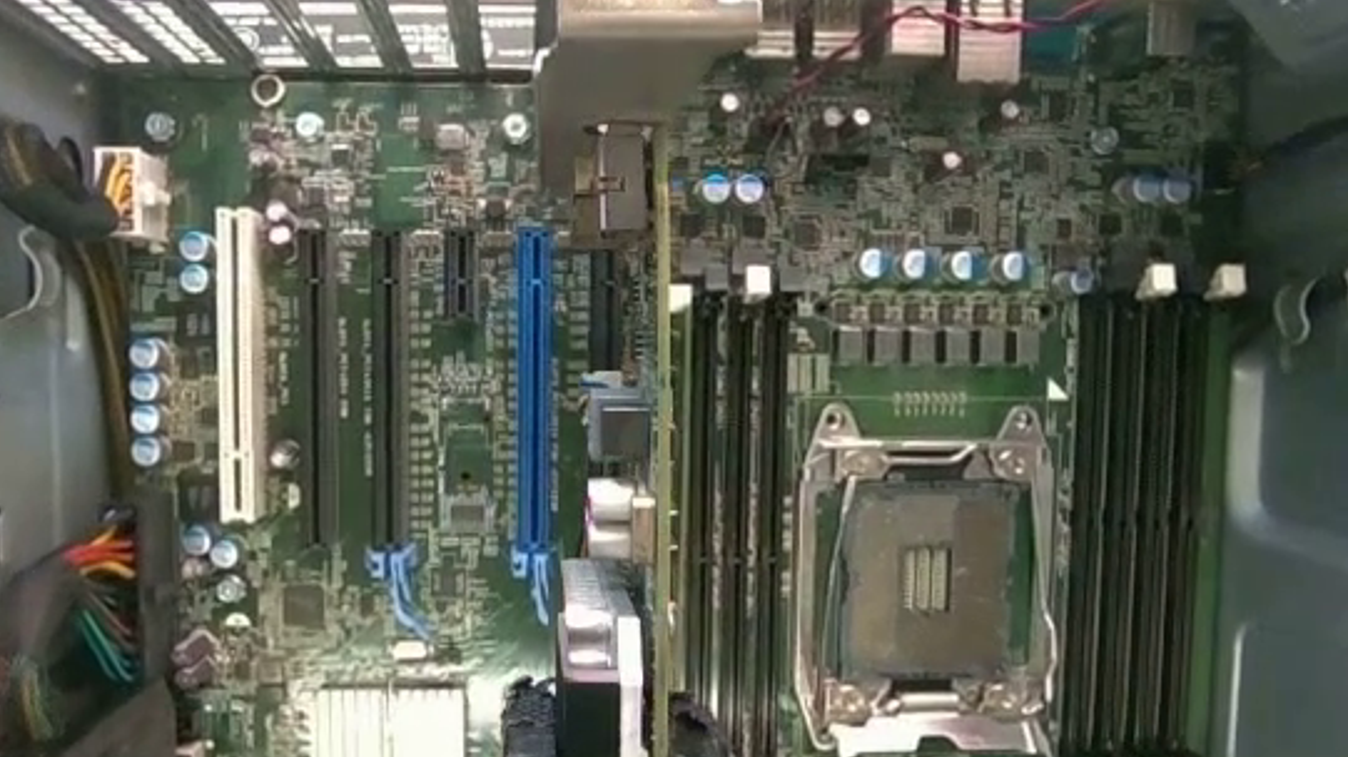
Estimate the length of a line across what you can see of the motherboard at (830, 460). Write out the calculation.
Physical span ≈ 31.6 cm
Endpoints: (136, 451), (1217, 466)
Apparent span = sqrt((1217 - 136)^2 + (466 - 451)^2) = 1081 px
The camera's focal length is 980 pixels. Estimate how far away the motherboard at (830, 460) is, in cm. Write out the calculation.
Distance = focal length * physical span / apparent span = 980 * 31.6 / 1081 = 28.6 cm
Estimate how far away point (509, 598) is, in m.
0.286
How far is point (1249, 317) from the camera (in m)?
0.281
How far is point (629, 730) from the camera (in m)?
0.129
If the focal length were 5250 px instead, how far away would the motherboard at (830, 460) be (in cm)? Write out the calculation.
Distance = focal length * physical span / apparent span = 5250 * 31.6 / 1081 = 153.5 cm
